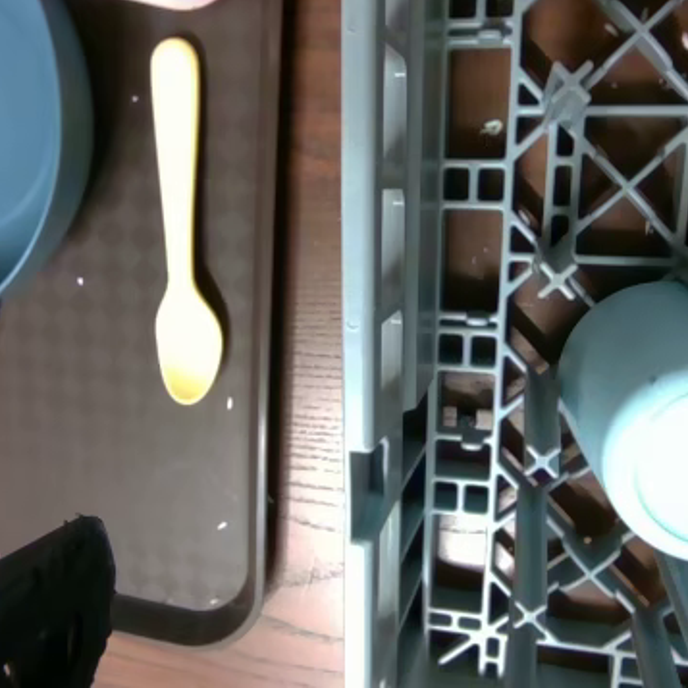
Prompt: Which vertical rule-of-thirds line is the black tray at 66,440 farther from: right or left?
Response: Right.

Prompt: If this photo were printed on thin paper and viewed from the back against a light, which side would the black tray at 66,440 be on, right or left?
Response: Right.

